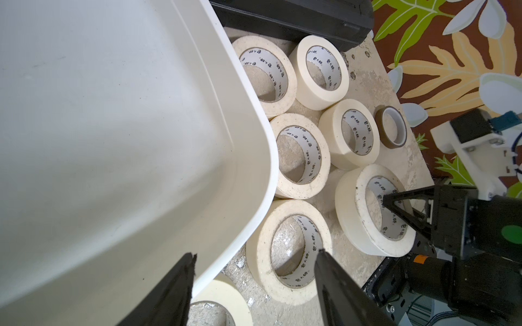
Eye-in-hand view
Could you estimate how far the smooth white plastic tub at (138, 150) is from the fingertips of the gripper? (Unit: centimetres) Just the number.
18.7

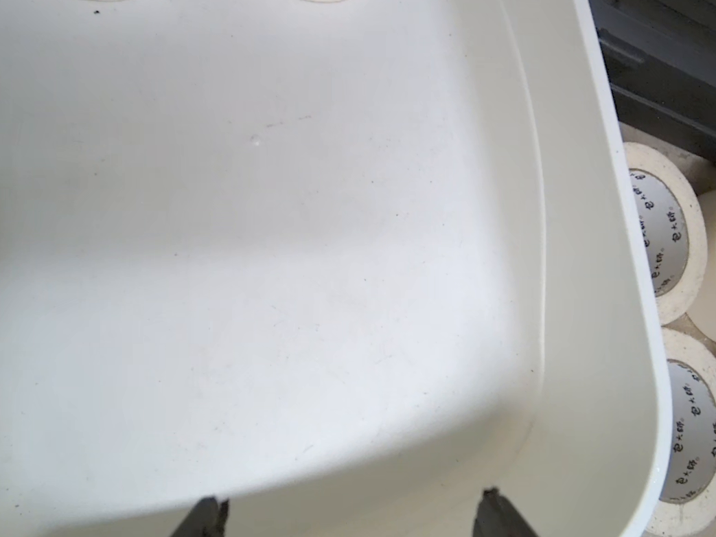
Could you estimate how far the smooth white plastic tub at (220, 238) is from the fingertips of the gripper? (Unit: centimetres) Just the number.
18.8

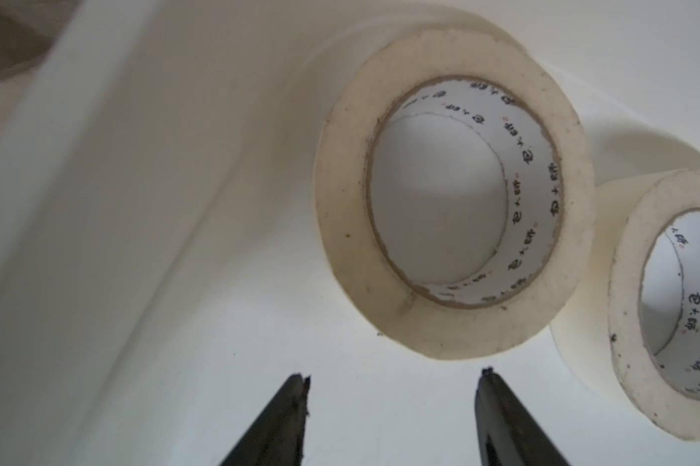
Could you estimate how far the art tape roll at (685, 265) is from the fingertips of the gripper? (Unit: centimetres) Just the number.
19.2

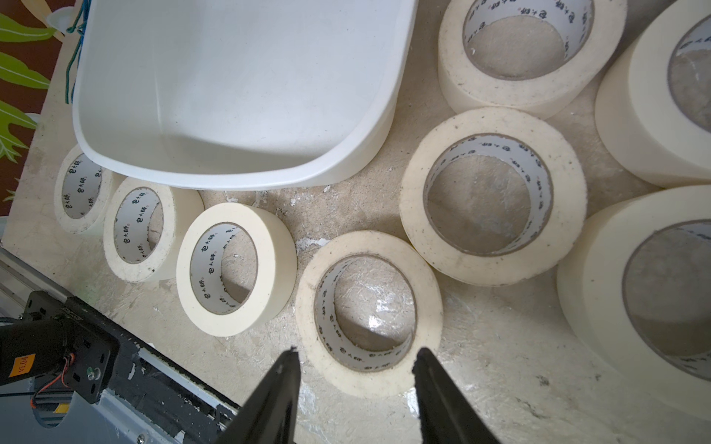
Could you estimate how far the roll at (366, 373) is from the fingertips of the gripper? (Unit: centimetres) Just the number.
10.4

